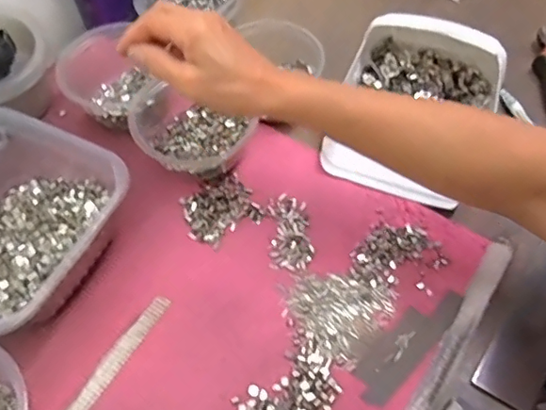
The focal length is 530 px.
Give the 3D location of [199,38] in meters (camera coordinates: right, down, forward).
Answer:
(-0.053, -0.121, 0.395)

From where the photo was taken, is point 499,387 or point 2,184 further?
point 2,184

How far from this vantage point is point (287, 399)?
412 mm

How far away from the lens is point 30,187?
51.6cm

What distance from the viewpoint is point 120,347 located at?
0.447m

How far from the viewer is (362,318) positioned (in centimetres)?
44.9

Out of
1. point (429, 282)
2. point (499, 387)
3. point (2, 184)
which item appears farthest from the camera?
point (2, 184)

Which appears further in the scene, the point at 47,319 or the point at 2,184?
the point at 2,184

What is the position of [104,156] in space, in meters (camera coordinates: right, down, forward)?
(-0.141, -0.040, 0.459)

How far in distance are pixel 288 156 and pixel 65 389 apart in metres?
0.288

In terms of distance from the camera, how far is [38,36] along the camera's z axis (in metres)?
0.548

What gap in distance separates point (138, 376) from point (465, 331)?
27.4cm

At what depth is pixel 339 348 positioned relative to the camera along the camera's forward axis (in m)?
0.436

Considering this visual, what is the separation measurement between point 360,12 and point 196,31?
0.320 m

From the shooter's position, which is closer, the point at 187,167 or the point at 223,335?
the point at 223,335

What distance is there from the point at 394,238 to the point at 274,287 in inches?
4.67

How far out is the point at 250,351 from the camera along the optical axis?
440 mm

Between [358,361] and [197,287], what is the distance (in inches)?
6.01

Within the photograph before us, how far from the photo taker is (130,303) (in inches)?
18.51

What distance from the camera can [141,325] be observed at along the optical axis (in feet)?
1.498

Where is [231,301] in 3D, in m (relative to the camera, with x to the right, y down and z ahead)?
(-0.036, 0.084, 0.466)

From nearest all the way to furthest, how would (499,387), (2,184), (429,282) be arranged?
(499,387) < (429,282) < (2,184)

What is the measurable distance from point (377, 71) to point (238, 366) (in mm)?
330
